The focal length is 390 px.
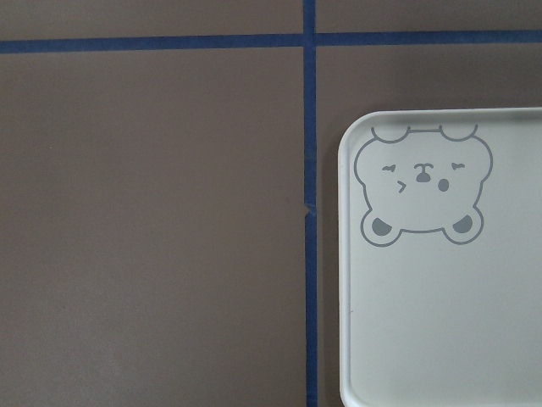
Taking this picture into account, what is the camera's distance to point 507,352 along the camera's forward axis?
34.2 centimetres

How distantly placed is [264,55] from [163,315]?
23.3 cm

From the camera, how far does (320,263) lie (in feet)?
1.097

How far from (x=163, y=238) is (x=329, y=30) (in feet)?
0.711

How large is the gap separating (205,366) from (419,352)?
0.187m

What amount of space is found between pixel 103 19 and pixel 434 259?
332 mm

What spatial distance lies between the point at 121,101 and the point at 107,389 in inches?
9.88

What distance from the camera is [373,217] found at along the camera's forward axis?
328 millimetres

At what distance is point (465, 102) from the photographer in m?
0.317

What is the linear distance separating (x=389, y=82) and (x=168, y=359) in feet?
0.980

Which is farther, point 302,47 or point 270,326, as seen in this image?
point 270,326

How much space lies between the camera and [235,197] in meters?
0.328

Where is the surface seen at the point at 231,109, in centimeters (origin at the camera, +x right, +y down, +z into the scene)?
(-3.2, -7.8, 31.9)

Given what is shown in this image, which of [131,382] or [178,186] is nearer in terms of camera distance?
[178,186]

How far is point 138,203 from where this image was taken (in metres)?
0.329

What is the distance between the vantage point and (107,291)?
0.339m

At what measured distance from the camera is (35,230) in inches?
13.09

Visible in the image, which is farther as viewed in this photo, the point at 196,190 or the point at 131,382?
the point at 131,382

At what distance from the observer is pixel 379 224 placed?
328 millimetres

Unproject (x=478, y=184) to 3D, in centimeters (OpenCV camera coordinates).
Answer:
(17.0, -1.8, 32.4)

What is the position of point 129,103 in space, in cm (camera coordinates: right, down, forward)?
(-11.4, -8.3, 31.9)
